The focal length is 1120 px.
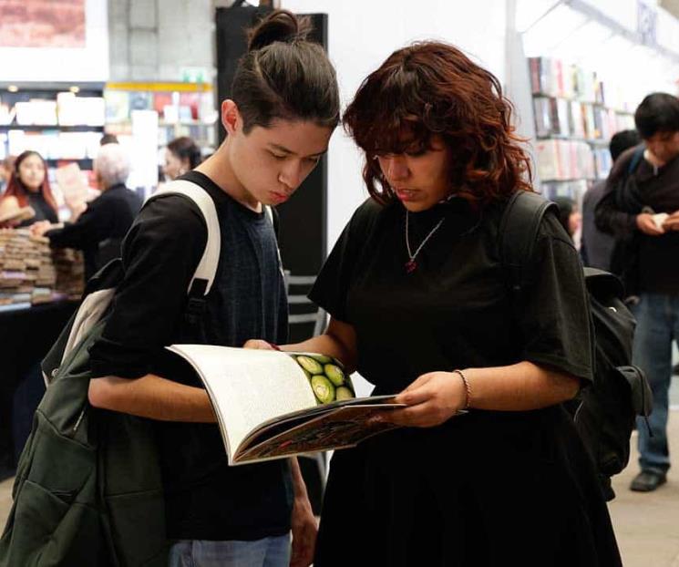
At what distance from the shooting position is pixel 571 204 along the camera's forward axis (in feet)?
22.1

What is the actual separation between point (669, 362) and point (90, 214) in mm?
3048

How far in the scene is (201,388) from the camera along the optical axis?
158cm

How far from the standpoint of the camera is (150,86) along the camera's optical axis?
1086 cm

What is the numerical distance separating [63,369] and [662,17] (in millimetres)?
9610

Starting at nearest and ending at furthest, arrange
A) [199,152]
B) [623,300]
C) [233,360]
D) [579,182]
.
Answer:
[233,360], [623,300], [199,152], [579,182]

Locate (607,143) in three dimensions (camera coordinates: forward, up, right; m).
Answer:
(9.59, 1.19, 2.28)

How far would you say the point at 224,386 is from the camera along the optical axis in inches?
56.7

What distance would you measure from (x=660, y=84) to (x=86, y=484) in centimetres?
969

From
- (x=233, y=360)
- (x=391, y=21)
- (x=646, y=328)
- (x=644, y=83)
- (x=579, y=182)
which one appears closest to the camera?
(x=233, y=360)

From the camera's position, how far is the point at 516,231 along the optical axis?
1.59m

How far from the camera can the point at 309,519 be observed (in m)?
1.87

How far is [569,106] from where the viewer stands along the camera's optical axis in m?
8.47

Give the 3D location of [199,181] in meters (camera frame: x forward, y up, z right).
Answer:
(1.64, 0.15, -0.20)

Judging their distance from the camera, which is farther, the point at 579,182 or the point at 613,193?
the point at 579,182

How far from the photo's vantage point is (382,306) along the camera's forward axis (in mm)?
1650

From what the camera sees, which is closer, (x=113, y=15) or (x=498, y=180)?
(x=498, y=180)

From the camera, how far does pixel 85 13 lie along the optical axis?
10008mm

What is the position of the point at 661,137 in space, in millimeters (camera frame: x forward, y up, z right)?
(4852, 631, 1388)

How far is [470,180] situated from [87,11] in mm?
9072

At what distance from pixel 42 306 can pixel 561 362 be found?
4.52 meters

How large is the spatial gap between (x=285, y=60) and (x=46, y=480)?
695mm
